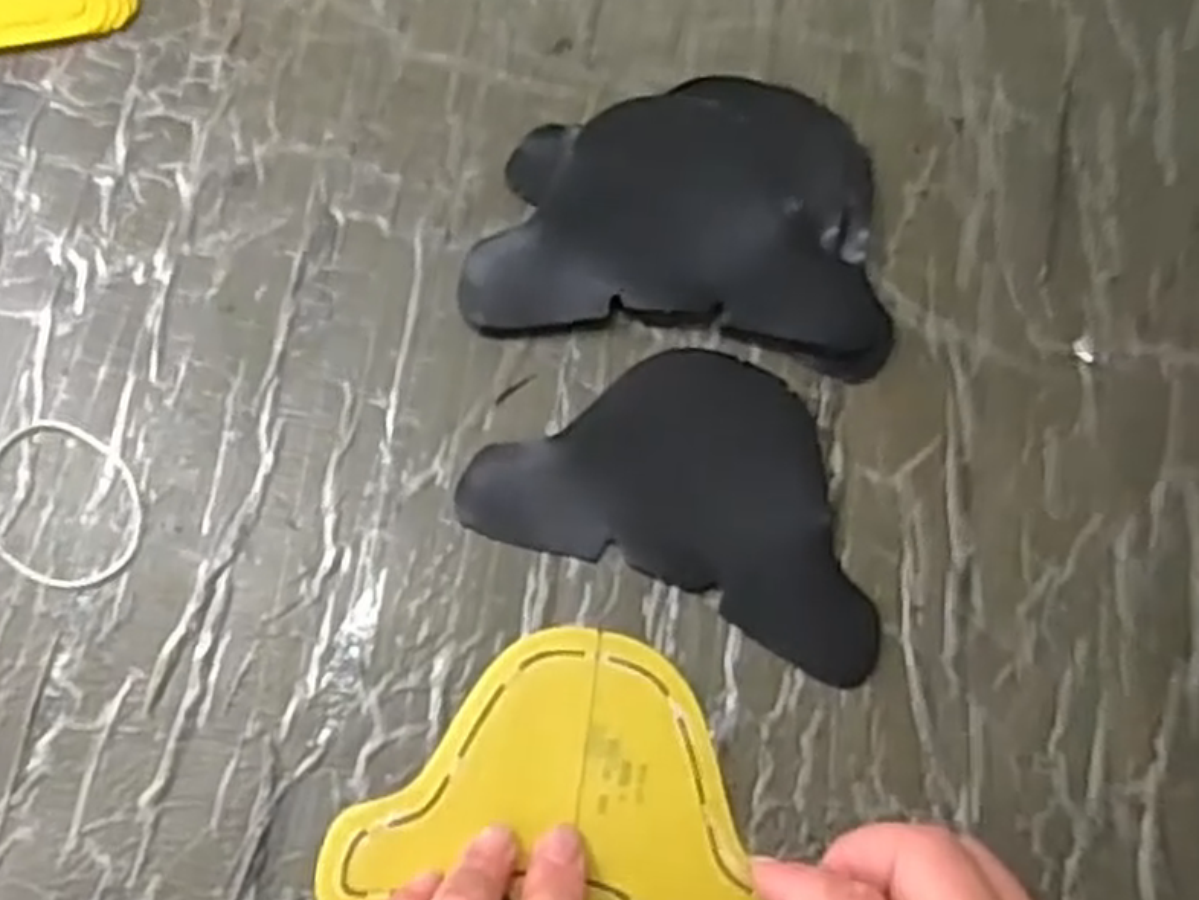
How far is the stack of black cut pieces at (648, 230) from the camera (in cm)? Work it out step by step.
Endpoints: (461, 268), (894, 326)
Real span ≈ 15.9 cm
Span in pixels = √((894 − 461)² + (326 − 268)²) = 437 px
Focal length ≈ 1150 px
Depth = focal length × real span / span in pixels = 1150 × 15.9 / 437 = 41.8 cm
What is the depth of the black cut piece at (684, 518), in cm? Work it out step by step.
Endpoints: (458, 478), (879, 662)
Real span ≈ 15.7 cm
Span in pixels = √((879 − 458)² + (662 − 478)²) = 459 px
Depth = focal length × real span / span in pixels = 1150 × 15.7 / 459 = 39.3 cm
